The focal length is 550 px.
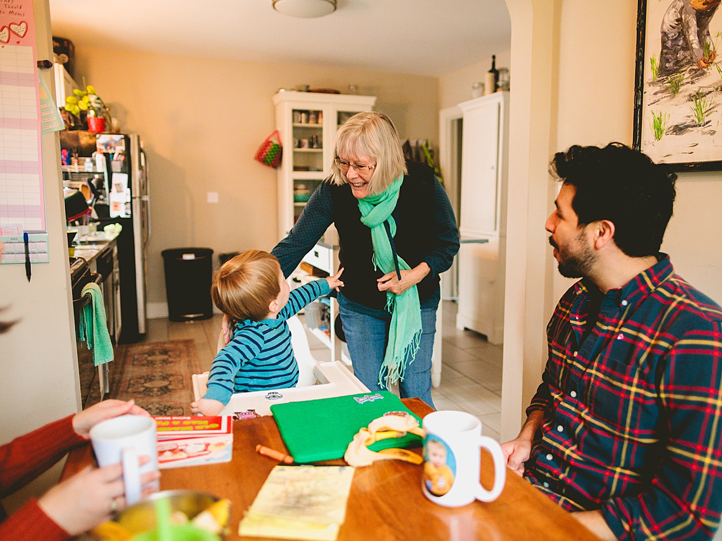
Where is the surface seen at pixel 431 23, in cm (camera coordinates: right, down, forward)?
(56, -195, 434)

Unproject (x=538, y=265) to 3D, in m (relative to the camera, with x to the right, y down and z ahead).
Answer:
(0.62, -0.02, 1.92)

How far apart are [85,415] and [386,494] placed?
0.55m

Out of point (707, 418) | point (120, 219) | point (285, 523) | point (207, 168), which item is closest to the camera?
point (285, 523)

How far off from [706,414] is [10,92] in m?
1.77

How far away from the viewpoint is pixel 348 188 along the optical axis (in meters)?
1.90

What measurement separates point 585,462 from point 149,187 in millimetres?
5082

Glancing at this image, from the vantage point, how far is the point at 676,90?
4.73 ft

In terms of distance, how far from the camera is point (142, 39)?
4.80 m

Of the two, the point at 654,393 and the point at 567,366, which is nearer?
the point at 654,393

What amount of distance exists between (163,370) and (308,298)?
2.42 m

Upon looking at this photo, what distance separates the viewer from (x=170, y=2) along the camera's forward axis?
3839mm

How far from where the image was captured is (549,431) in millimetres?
1140

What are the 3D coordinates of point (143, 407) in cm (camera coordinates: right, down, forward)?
(-123, 78, 314)

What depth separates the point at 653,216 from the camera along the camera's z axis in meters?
1.05

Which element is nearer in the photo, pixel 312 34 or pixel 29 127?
pixel 29 127

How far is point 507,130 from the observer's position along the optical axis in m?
4.53

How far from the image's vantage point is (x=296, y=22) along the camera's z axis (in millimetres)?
4321

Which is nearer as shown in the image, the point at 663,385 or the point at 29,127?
the point at 663,385

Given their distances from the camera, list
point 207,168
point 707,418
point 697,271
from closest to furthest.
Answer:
point 707,418 → point 697,271 → point 207,168

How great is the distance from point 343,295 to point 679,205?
3.61 ft

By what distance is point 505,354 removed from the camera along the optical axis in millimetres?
2080

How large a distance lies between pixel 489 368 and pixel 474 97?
245 centimetres
